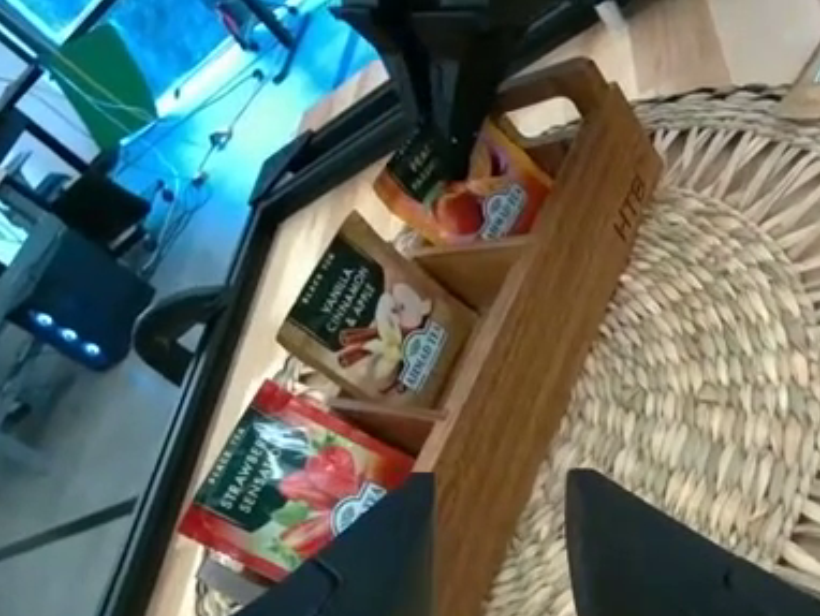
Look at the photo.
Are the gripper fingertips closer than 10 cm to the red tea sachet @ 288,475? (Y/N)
N
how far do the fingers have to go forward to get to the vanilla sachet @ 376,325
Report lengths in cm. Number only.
18.1
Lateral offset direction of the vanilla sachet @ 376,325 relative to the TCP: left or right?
left
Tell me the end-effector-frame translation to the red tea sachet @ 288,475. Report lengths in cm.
left 6.9 / down 6.7 / forward 13.9
